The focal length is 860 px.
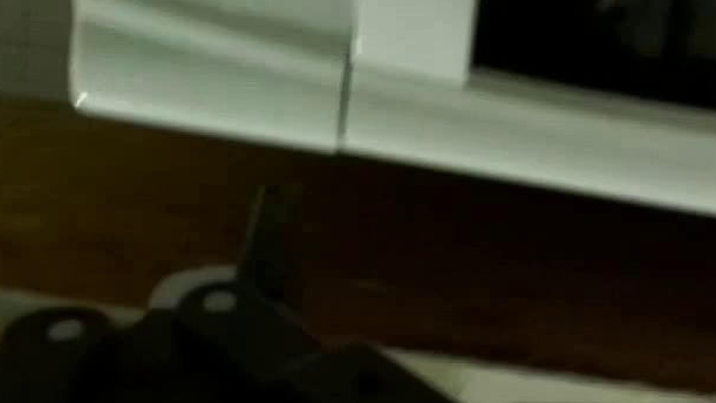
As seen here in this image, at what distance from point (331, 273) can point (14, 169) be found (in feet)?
0.592

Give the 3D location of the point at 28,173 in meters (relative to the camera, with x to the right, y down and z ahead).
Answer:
(-0.158, -0.014, 0.415)

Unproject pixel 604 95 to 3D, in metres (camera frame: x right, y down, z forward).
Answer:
(0.063, -0.027, 0.219)

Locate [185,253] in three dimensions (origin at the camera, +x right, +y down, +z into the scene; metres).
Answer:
(-0.068, 0.020, 0.342)

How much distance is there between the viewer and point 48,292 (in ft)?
0.976

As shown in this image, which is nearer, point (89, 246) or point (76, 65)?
point (76, 65)

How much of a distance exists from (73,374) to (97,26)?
0.155m

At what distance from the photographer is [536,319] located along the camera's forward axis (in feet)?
1.076

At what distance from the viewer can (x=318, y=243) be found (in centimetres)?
36.7

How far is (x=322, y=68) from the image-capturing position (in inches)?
8.91

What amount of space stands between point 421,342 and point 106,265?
12.0 cm

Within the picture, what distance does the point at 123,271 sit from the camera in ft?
1.053

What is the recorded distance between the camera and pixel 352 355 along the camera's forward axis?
9.8 cm

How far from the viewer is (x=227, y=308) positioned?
11.5 cm

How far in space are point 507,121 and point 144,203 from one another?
8.63 inches

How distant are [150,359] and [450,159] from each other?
12.7 cm

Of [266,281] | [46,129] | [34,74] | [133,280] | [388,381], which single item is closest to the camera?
[388,381]

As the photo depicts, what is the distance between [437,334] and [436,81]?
0.380ft

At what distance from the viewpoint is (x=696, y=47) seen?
22.0 centimetres

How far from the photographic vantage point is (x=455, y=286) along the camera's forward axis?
13.60 inches

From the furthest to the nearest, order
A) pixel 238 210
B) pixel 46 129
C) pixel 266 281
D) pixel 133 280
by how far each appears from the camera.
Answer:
1. pixel 46 129
2. pixel 238 210
3. pixel 133 280
4. pixel 266 281

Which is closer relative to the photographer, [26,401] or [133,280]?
[26,401]

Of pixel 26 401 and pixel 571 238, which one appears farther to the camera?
pixel 571 238
